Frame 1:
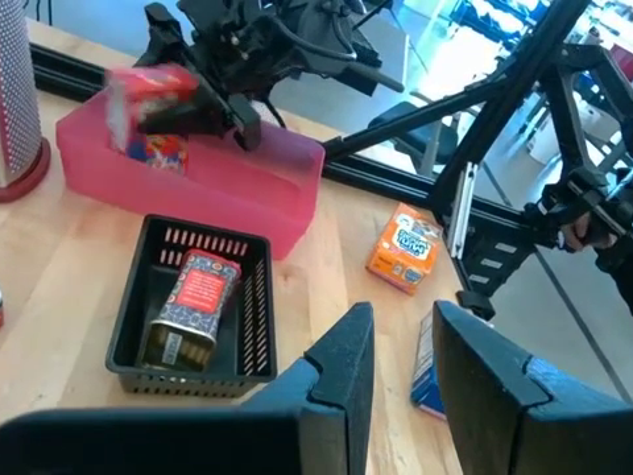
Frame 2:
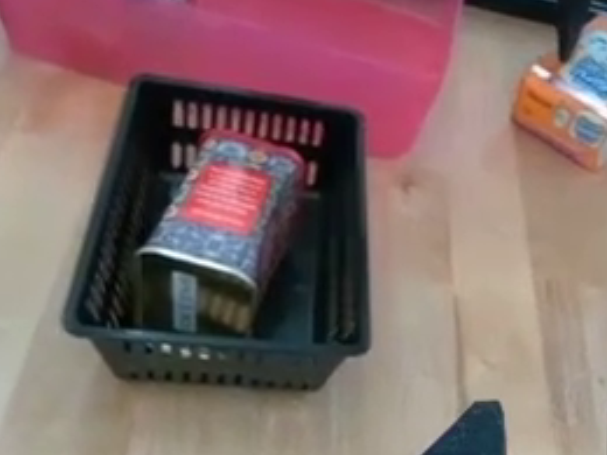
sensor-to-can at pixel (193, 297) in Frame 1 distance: 32.0cm
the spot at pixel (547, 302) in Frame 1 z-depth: 221.2cm
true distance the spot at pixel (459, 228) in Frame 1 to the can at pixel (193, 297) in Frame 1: 44.5cm
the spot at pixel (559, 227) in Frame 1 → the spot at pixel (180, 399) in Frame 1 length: 66.3cm
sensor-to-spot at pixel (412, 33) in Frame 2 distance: 54.5cm
